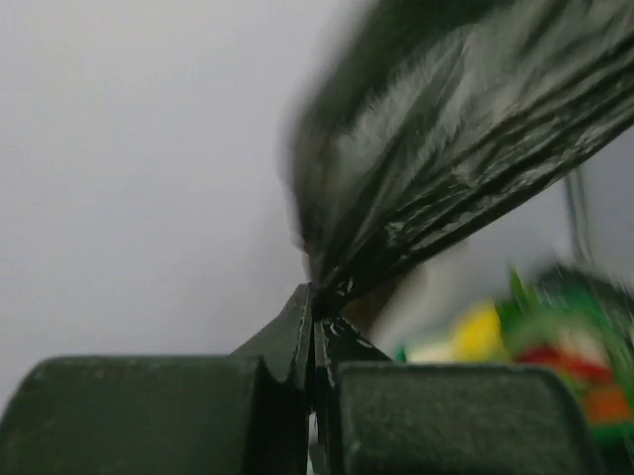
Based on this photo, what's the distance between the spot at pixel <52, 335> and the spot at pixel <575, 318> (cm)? 82.0
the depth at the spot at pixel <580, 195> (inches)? 32.6
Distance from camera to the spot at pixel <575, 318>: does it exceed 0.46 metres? Yep
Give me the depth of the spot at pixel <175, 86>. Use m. 0.524
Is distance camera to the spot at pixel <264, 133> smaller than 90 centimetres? Yep
